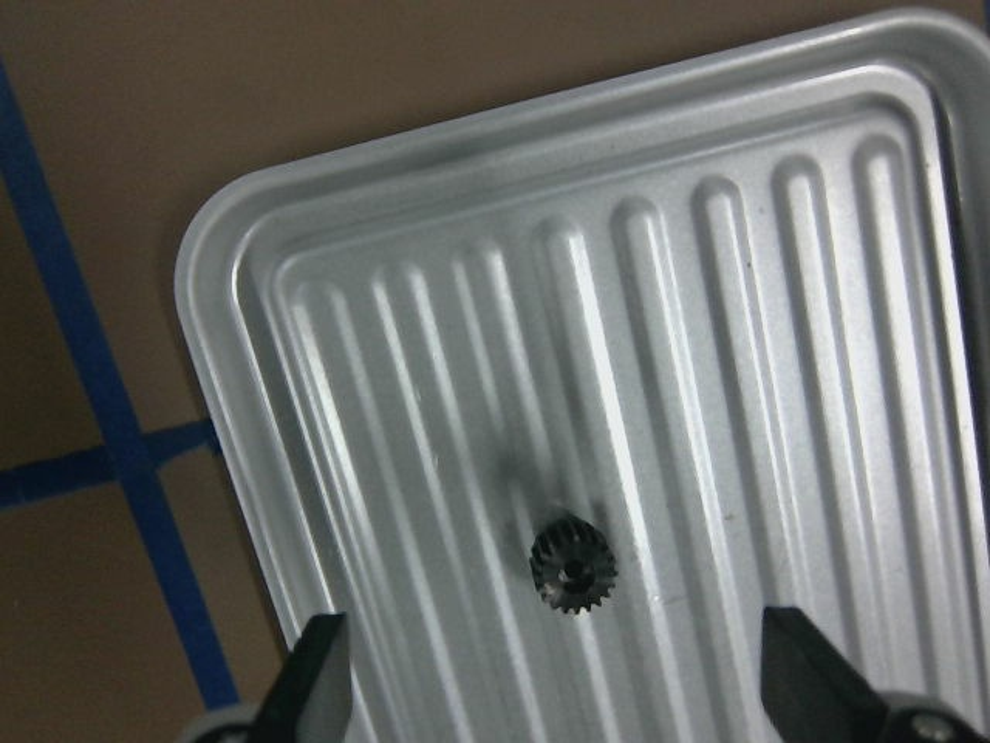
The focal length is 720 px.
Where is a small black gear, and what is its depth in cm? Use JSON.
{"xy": [573, 561], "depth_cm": 18.3}
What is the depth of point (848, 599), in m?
0.197
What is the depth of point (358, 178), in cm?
17.0
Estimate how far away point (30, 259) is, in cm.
17.6
